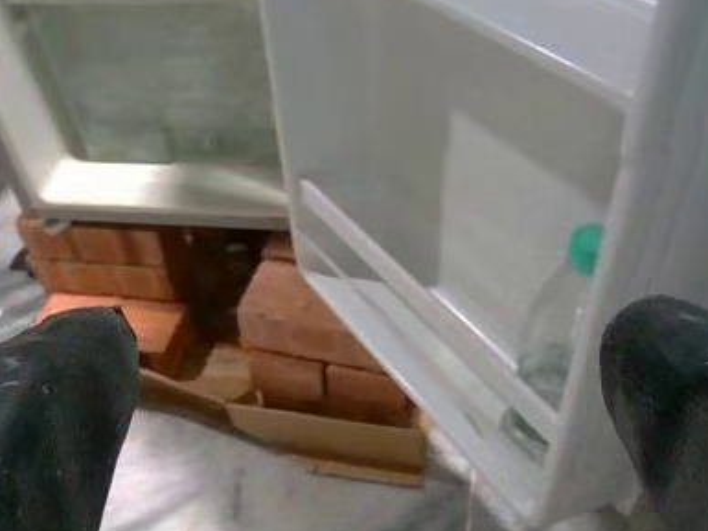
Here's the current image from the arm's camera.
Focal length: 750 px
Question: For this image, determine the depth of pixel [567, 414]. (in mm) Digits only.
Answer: 400

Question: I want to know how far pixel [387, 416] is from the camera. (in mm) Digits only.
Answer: 862

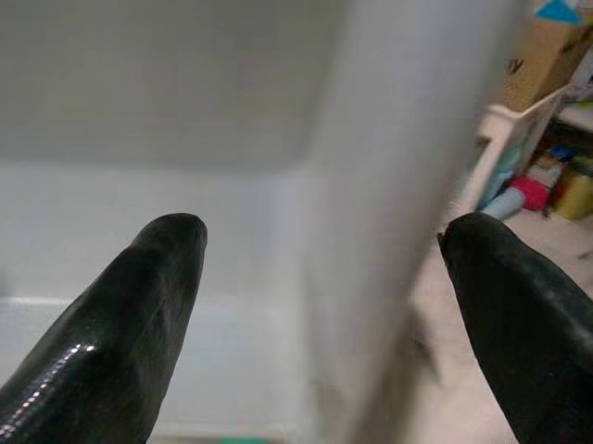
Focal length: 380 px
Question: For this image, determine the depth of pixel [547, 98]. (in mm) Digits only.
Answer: 1025

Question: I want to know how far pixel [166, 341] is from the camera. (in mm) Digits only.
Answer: 74

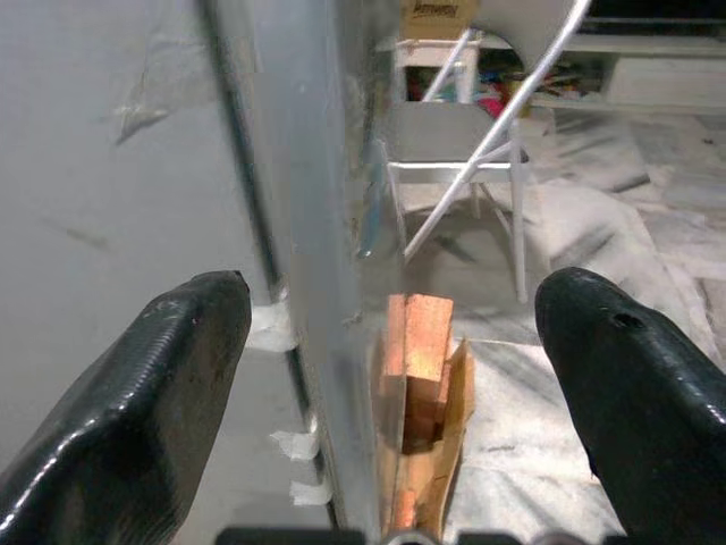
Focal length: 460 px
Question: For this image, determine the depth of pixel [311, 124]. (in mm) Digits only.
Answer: 164

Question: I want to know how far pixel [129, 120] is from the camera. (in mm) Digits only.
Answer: 162

